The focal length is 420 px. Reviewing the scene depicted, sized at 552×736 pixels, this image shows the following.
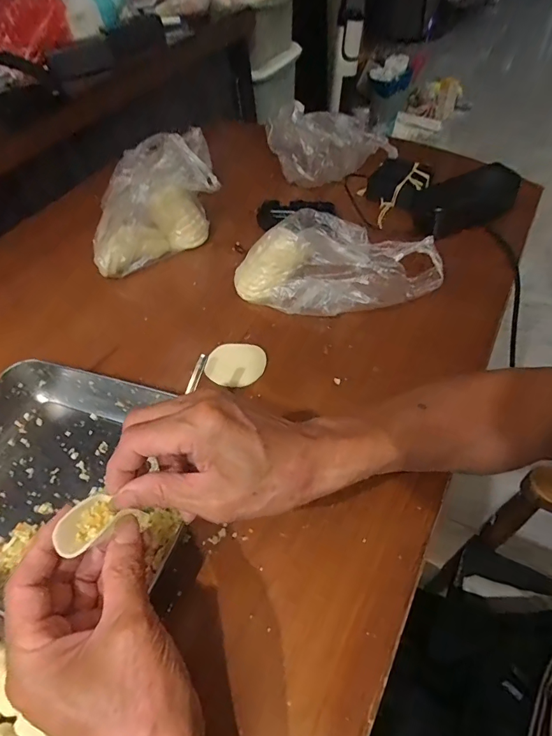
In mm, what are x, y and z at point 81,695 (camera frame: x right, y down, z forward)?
(-91, 152, 197)

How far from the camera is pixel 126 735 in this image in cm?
19.1

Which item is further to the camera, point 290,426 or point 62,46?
point 62,46

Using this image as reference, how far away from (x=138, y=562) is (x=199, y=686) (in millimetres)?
118

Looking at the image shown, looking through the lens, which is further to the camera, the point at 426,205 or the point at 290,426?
the point at 426,205

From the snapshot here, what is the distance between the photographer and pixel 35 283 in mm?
592

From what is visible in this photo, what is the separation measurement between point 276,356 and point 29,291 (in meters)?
0.373

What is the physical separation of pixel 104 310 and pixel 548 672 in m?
0.658

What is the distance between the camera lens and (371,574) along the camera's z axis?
1.063 feet

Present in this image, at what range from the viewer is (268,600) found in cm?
31.8

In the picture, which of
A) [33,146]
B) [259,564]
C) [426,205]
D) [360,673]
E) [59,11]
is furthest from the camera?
[59,11]

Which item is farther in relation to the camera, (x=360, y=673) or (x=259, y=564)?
(x=259, y=564)

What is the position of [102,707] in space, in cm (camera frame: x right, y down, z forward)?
(-8.0, 15.6, 19.5)

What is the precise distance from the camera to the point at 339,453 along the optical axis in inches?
10.75

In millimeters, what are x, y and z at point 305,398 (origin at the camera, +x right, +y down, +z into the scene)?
(30, 31, 436)

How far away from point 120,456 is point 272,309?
30.7 cm

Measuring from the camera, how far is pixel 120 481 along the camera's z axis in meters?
0.257

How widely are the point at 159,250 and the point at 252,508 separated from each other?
1.573ft

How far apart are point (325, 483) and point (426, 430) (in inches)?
3.91

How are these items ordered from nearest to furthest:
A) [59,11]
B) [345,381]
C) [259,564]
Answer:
[259,564], [345,381], [59,11]

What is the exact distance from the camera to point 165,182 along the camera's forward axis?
557 mm

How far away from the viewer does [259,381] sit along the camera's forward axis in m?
0.451

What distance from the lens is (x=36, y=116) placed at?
80.5 cm
